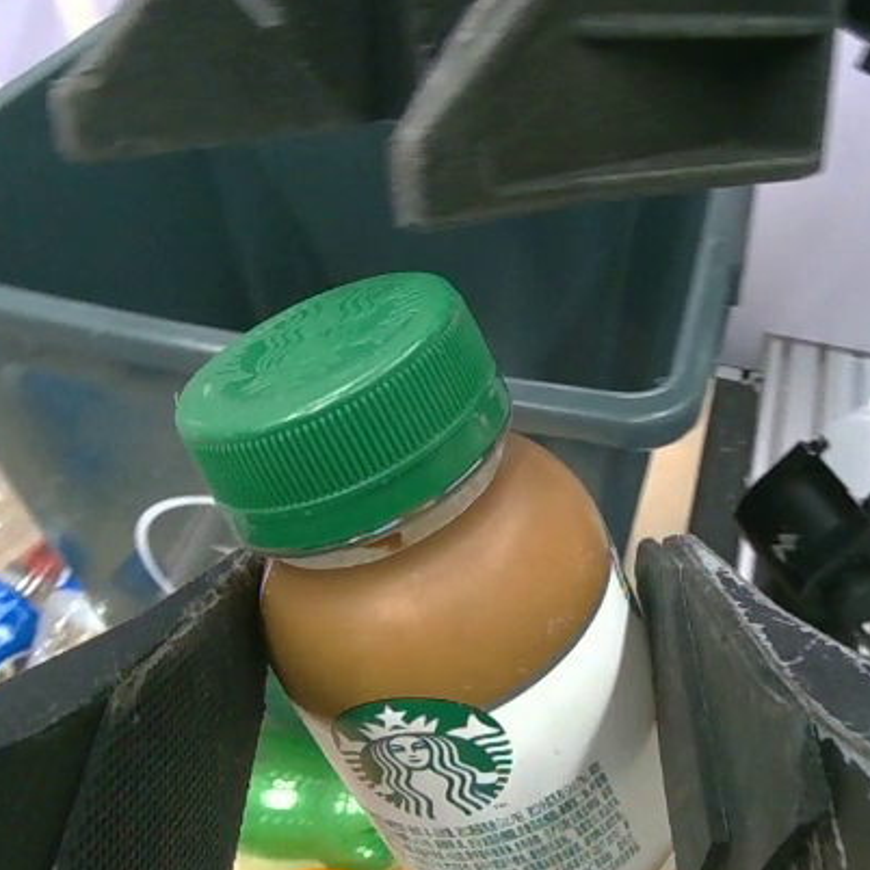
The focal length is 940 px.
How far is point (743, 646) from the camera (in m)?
0.098
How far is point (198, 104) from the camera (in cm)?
19.6
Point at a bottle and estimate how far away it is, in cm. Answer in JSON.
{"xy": [453, 609], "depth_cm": 12.0}
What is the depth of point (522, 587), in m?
0.122
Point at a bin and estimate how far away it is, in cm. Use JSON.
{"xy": [63, 260], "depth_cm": 43.6}
